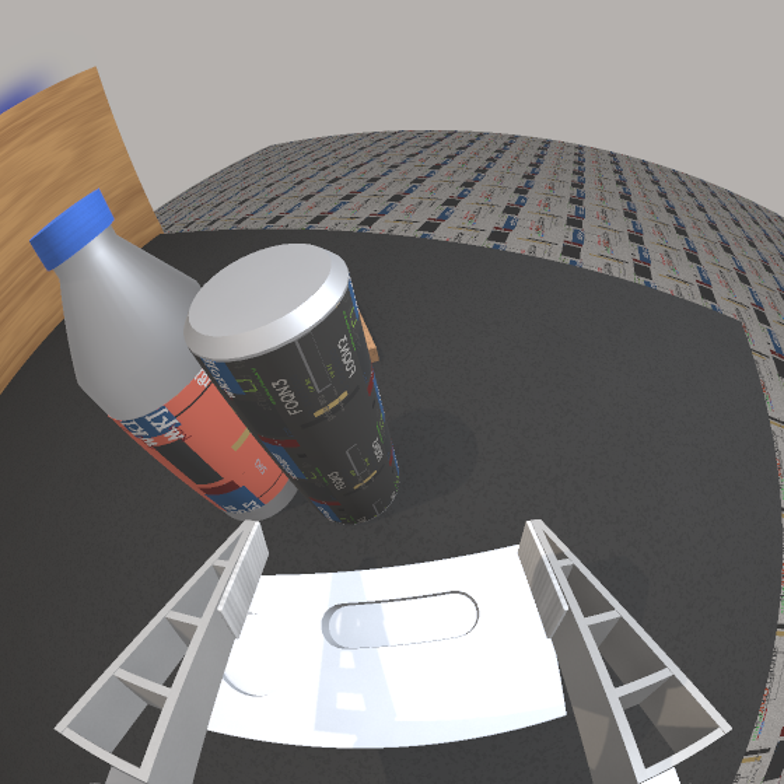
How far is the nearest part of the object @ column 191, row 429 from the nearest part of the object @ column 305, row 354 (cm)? 0.6
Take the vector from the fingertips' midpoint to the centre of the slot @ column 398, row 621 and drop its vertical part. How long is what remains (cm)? 2.4
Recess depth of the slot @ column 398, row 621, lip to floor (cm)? 1.2
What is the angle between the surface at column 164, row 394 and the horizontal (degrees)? 90
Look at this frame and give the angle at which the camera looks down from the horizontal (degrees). 51
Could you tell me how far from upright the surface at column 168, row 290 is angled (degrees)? 28
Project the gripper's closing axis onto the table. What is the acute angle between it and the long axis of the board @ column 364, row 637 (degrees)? 6
